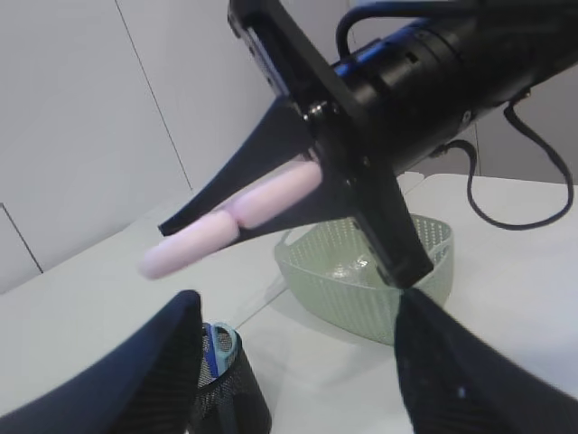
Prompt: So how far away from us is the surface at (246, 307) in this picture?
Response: approximately 644 millimetres

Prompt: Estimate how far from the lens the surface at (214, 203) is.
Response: approximately 201 millimetres

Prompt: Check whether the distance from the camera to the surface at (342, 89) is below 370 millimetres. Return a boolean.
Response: true

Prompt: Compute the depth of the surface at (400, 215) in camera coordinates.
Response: approximately 174 millimetres

